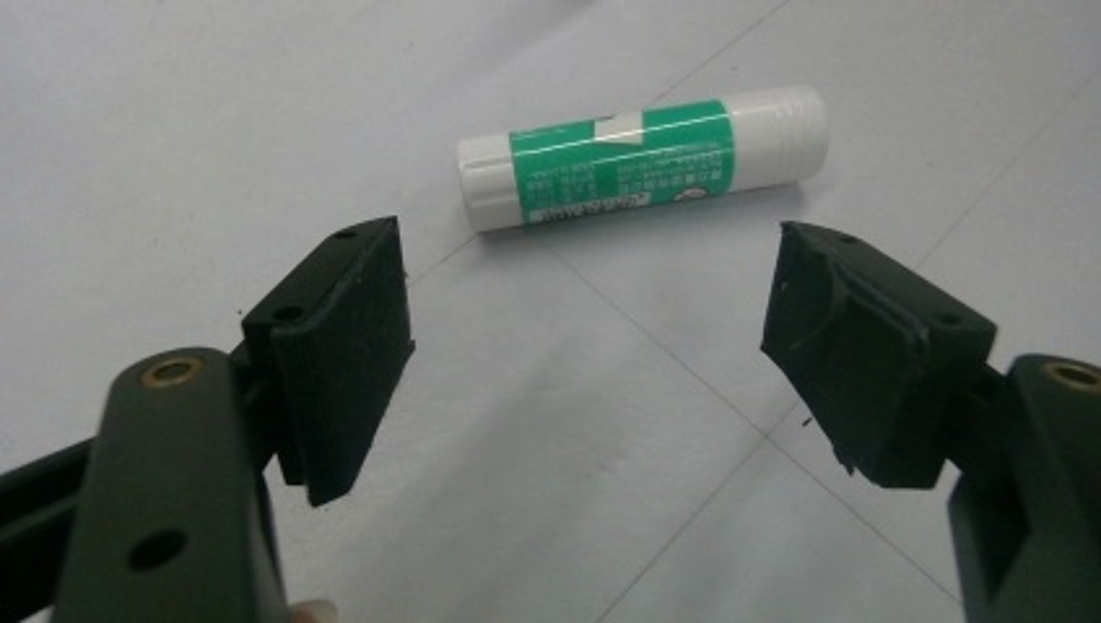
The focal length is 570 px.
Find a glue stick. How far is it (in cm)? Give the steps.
Location: (736, 144)
Opposite edges: (464, 186), (826, 129)
Size in the image = sqrt((826 - 464)^2 + (186 - 129)^2) = 366 px
Actual size ≈ 9.6 cm
Depth = focal length * actual size / size in the image = 570 * 9.6 / 366 = 15.0 cm
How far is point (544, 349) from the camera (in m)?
0.145
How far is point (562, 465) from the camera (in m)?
0.131
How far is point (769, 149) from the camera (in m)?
0.147
